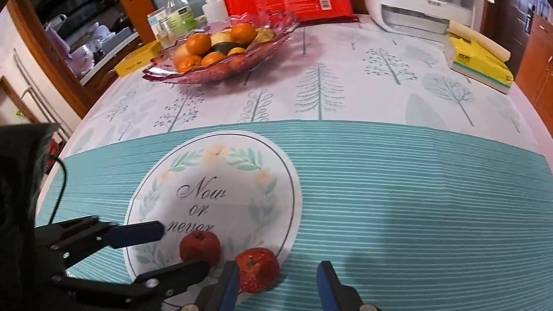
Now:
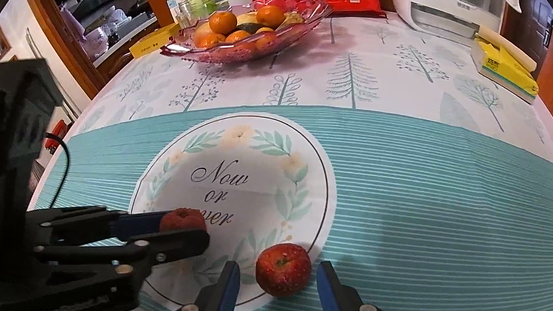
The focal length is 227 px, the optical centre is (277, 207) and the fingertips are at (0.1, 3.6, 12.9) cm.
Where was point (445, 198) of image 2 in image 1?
[408, 197]
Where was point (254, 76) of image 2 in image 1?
[230, 94]
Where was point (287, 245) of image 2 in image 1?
[257, 249]
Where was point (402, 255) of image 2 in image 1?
[365, 253]
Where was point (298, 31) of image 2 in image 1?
[268, 48]
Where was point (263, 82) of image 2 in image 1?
[238, 100]
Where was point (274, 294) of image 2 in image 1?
[249, 291]
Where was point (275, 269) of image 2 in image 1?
[246, 269]
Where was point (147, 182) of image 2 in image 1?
[138, 201]
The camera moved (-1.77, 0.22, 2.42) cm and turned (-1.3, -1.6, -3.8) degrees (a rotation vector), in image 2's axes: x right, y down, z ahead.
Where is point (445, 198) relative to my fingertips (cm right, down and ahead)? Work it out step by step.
Same point in image 1: (408, 197)
Lens distortion: too large to triangulate
Estimated depth: about 15.0 cm
Right of the camera: about 13.8 cm
Down from the camera: about -0.8 cm
From the fingertips = (right, down, depth) - fingertips = (13.8, -0.8, 15.0) - (0.1, 3.6, 12.9) = (13.7, -4.4, 2.1) cm
Between the fingers? no
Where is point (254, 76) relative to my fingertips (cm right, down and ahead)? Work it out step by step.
Same point in image 1: (230, 94)
Lens distortion: too large to triangulate
Estimated depth: about 27.0 cm
Right of the camera: about -3.1 cm
Down from the camera: about -17.7 cm
From the fingertips = (right, down, depth) - fingertips = (-3.1, -17.7, 27.0) - (0.1, 3.6, 12.9) = (-3.2, -21.3, 14.1) cm
Between the fingers? no
